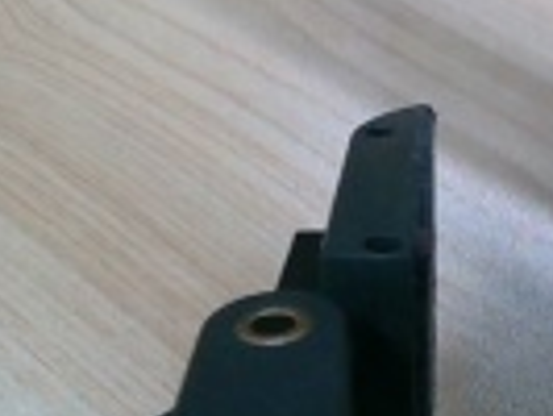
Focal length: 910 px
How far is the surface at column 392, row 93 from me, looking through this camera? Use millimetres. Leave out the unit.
138
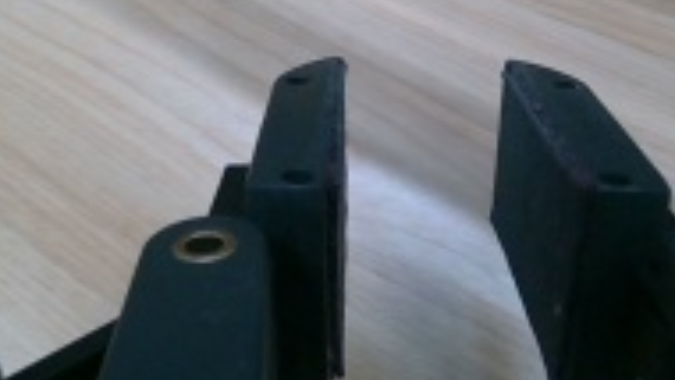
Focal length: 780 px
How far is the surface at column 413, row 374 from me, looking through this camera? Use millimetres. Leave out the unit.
119
